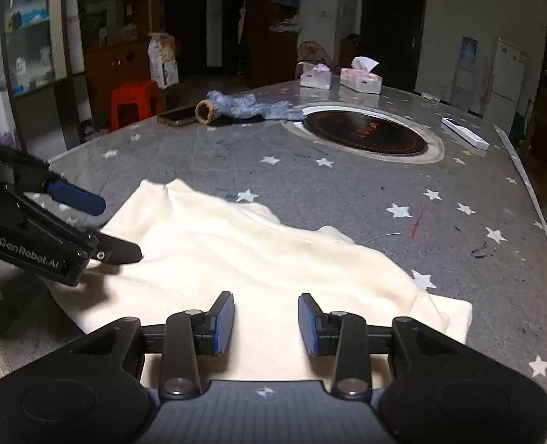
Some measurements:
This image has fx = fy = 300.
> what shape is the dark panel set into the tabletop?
It's round, with a pale ring around it.
> Is it the point at (x=162, y=264) or the point at (x=243, y=45) that's closer to the camera?
point at (x=162, y=264)
> camera to the point at (x=242, y=135) distance pls
Use centimeters. Roughly is fine. Leave out the unit.
43
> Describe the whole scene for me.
A piece of cream fabric lies loosely spread on a dark grey table printed with white stars, with black gripper parts at the bottom and left edges. Behind it are a dark round panel set in the tabletop, a bunched blue-grey cloth and two tissue boxes. Bottles on shelves, a red stool and a water dispenser are visible in the background.
> I'd like to know the distance between the point at (x=85, y=249) and the point at (x=245, y=256). Use centimeters. Roughly is fine. Leave out the unit.
10
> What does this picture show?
A close view of black gripper parts around a cream cloth on a dark, star-printed table in a room.
> Which is nearer to the camera, would you say: the point at (x=245, y=256) or the point at (x=444, y=23)?
point at (x=245, y=256)
